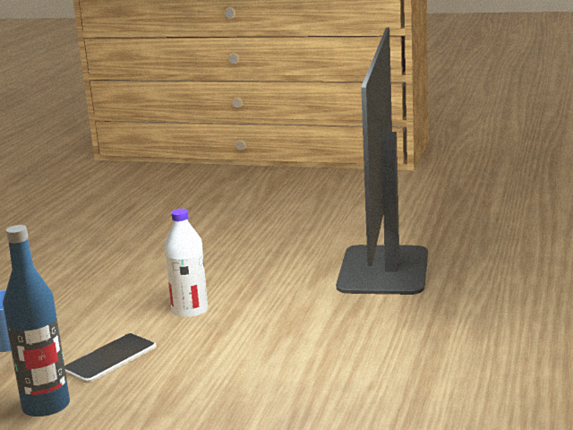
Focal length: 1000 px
the phone @ (x=109, y=357) depth (from camera) ... 5.6 ft
the spot at pixel (x=251, y=135) depth (from camera) ... 8.7 ft
the bottle @ (x=33, y=332) depth (from camera) ... 4.9 ft
the monitor @ (x=381, y=198) depth (from camera) ... 6.2 ft
the spot at pixel (x=1, y=277) depth (from camera) ... 6.8 ft
the spot at pixel (x=49, y=301) depth (from camera) ... 5.0 ft
